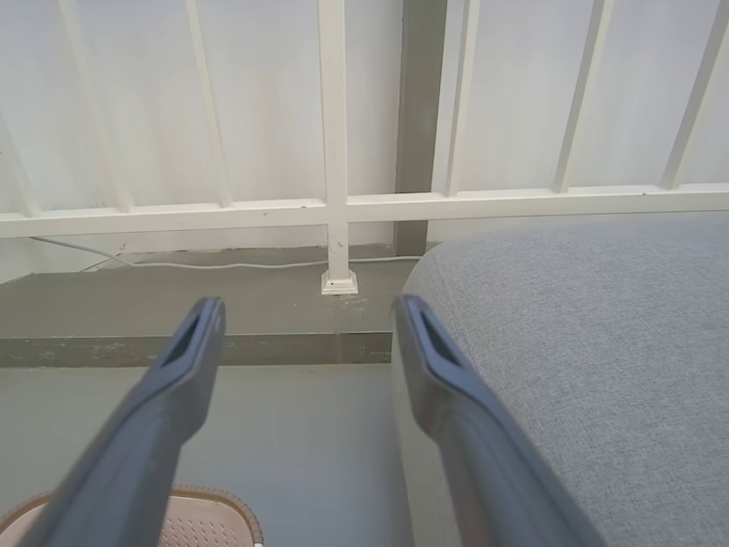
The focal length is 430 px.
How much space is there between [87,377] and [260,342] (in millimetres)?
333

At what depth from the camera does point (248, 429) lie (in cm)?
64.5

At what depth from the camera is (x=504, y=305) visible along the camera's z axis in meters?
0.38

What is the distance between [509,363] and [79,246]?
96.2 cm

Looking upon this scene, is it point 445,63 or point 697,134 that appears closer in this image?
point 697,134

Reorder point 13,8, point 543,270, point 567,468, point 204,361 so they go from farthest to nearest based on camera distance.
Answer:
point 13,8, point 543,270, point 567,468, point 204,361

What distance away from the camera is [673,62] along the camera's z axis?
2.846 feet

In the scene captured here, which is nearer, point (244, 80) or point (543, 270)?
point (543, 270)

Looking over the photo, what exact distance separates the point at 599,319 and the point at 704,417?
92 millimetres

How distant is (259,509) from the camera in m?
0.54

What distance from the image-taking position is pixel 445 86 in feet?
2.81

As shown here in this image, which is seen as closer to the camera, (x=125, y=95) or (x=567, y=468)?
(x=567, y=468)

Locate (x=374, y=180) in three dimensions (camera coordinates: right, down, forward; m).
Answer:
(0.020, -0.209, 0.990)

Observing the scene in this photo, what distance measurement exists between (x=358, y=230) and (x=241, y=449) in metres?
0.57

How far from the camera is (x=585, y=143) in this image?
37.11 inches

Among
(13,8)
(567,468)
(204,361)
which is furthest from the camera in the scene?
(13,8)

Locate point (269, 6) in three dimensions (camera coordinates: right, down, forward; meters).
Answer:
(-0.177, -0.508, 0.791)

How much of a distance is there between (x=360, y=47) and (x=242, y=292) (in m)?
0.54

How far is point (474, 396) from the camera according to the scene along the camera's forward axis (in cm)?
8.2

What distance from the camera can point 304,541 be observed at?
51.3 cm

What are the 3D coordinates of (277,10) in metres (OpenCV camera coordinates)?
(-0.163, -0.502, 0.796)

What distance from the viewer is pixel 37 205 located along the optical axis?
0.71 meters

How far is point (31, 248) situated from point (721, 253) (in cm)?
115.8
